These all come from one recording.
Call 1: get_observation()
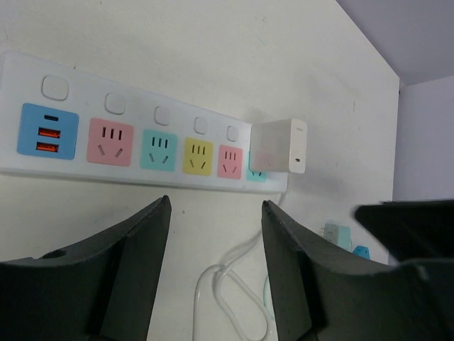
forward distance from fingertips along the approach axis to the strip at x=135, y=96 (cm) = 11.1
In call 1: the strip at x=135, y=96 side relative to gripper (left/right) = left
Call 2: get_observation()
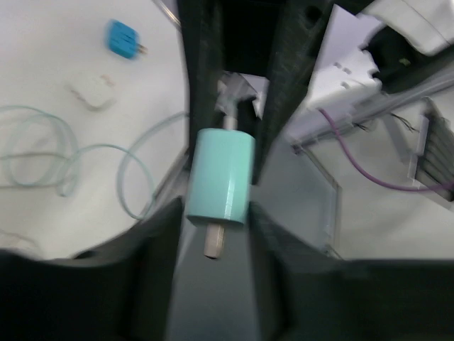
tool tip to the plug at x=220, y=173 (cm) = 2.8
